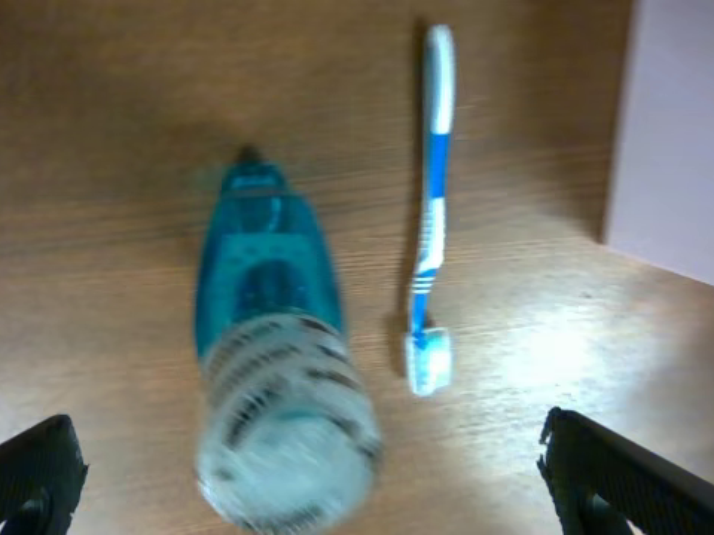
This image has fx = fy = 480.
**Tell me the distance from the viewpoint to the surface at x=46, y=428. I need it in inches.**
3.2 in

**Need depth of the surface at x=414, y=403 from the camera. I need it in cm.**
29.3 cm

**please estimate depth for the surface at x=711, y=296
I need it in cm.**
32.1 cm

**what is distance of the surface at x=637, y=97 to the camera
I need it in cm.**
25.9 cm

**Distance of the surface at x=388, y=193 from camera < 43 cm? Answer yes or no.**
yes

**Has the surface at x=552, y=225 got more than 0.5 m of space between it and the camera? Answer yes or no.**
no

